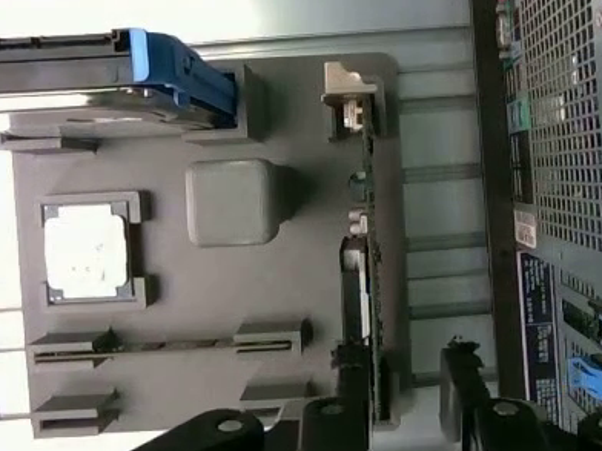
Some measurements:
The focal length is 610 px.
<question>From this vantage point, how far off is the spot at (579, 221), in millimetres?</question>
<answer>around 223 mm</answer>
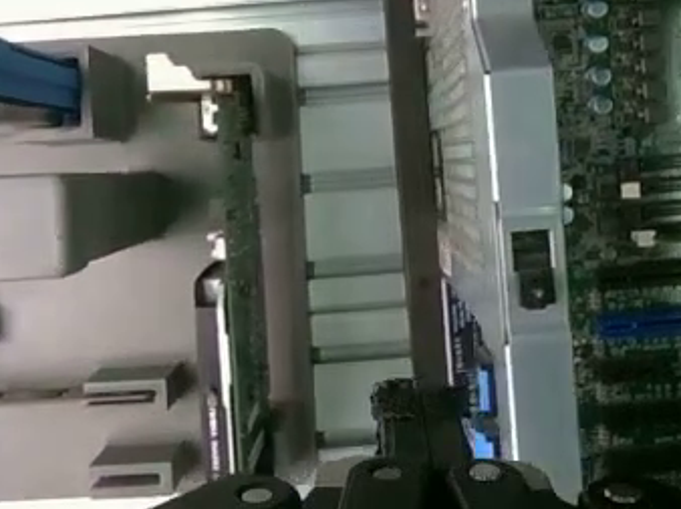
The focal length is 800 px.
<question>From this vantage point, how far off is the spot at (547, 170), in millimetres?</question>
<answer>around 191 mm</answer>
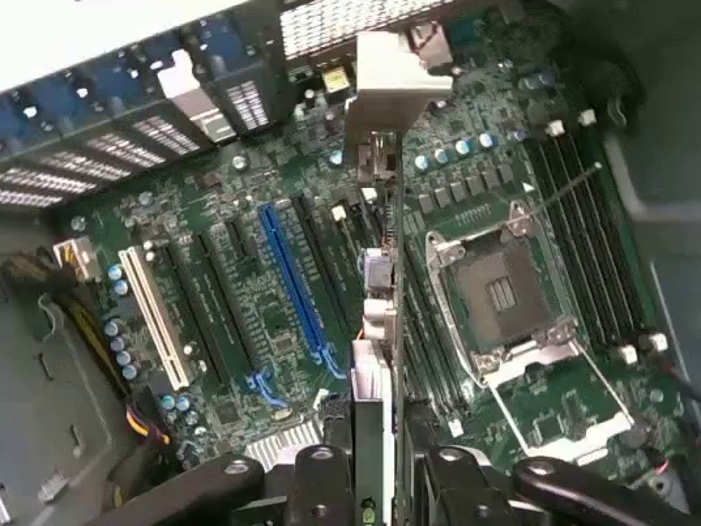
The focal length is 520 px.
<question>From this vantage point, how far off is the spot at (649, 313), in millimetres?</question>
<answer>around 322 mm</answer>
